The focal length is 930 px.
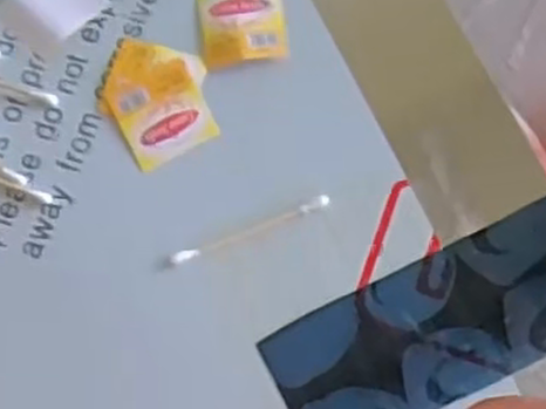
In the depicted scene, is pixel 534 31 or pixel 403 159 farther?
pixel 534 31

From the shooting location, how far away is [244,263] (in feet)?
1.335

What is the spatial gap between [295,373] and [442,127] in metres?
0.131

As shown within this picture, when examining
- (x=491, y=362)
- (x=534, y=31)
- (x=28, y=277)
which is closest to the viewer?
(x=491, y=362)

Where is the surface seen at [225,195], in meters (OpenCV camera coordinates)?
(-0.021, -0.004, 0.419)

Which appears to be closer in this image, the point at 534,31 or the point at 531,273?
the point at 531,273

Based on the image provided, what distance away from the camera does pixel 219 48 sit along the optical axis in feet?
1.421

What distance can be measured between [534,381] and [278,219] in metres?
0.129

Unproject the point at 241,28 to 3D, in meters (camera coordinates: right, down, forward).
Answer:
(-0.014, -0.082, 0.438)

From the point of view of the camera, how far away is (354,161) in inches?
16.35

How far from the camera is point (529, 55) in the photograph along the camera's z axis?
0.922m

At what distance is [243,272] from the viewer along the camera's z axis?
406 millimetres

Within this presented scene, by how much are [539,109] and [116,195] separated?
59.0cm

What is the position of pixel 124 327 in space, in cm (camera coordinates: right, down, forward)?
(-6.4, 5.4, 41.1)

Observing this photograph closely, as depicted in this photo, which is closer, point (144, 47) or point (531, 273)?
point (531, 273)

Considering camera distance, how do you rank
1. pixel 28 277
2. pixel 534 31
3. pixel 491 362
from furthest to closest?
1. pixel 534 31
2. pixel 28 277
3. pixel 491 362

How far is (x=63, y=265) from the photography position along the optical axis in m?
0.422

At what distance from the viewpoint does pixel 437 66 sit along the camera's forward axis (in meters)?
0.436

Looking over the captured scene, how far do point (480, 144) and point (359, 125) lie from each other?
0.056m

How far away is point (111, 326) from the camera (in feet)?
1.354

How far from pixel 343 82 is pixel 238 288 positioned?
0.350 ft

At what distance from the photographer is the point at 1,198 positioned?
432 millimetres
